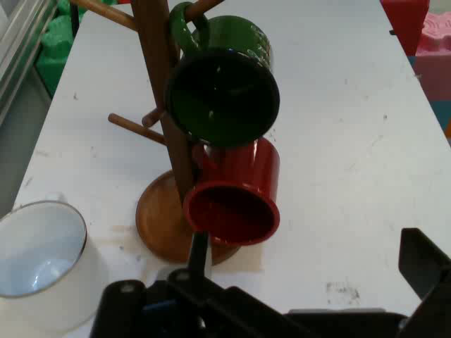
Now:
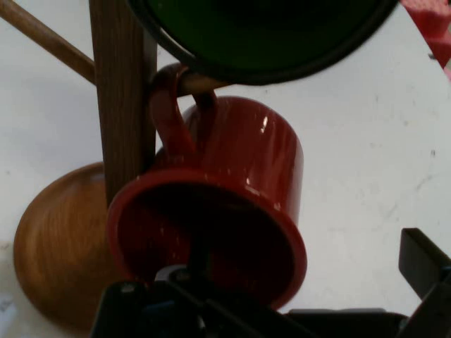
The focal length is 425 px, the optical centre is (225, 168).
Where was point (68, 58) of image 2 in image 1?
[150, 136]
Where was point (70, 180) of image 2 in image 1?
[154, 185]
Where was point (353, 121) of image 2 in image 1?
[328, 104]
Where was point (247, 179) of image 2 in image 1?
[243, 178]
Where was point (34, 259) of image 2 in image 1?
[148, 231]
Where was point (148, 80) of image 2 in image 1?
[189, 139]
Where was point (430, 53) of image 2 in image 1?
[391, 29]
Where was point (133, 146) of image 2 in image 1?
[188, 169]
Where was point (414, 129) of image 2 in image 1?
[372, 101]
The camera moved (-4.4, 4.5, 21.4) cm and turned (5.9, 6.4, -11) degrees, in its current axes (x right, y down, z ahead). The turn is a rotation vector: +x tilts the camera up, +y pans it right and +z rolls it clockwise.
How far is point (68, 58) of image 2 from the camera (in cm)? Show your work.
Same point in image 1: (150, 136)
Lens distortion: small
Without the rotation = (150, 136) rotated by (-5.9, -6.4, 11) degrees = (104, 161)
Shift in y = 161 - 58 = 103 px
Pixels from centre = 161 - 168 = -7 px
Depth = (focal length × move down - pixels from centre × move ahead) / shift = (425 × 4.5 - (-7) × 21.4) / 103 = (1912.5 - (-149.8)) / 103 = 2062.3 / 103 = 20.0 cm
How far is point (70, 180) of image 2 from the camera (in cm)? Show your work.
Same point in image 1: (154, 185)
Lens distortion: small
Without the rotation = (154, 185) rotated by (-5.9, -6.4, 11) degrees = (97, 211)
Shift in y = 211 - 180 = 31 px
Pixels from centre = 211 - 168 = 43 px
Depth = (focal length × move down - pixels from centre × move ahead) / shift = (425 × 4.5 - 43 × 21.4) / 31 = (1912.5 - 920.2) / 31 = 992.3 / 31 = 32.0 cm
